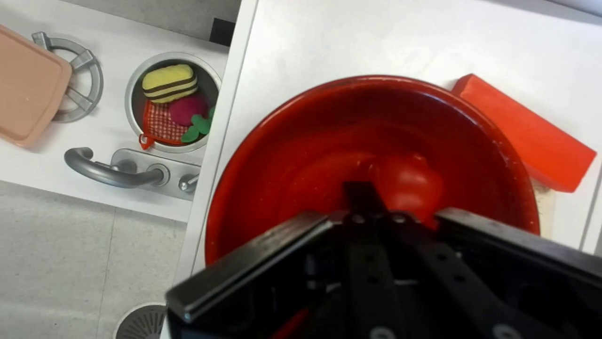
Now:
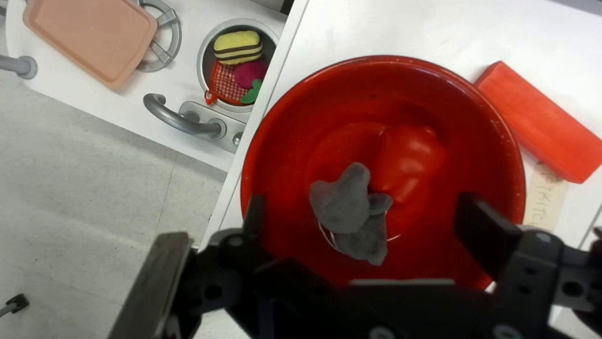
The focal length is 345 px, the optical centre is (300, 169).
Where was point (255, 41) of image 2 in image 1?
[188, 75]
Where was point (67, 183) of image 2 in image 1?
out of view
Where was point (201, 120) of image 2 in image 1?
[139, 169]
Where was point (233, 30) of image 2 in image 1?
[161, 65]
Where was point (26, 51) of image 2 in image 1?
out of view
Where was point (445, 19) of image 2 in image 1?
[404, 34]
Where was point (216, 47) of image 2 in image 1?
[145, 85]
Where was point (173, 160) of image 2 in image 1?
[112, 212]
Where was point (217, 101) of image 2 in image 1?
[154, 145]
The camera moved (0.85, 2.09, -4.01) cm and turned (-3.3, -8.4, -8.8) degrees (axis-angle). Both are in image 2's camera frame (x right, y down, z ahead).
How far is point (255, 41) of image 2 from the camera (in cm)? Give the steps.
Same point in image 1: (188, 75)
Lens distortion: small
Without the rotation = (188, 75) rotated by (3.3, 8.4, 8.8) degrees = (257, 45)
Parallax in y = 45 - 41 = 4 px, too small to triangulate
Estimated depth: about 62.0 cm
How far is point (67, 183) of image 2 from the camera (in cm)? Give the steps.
Same point in image 1: out of view, so can't triangulate
Estimated depth: about 119.6 cm
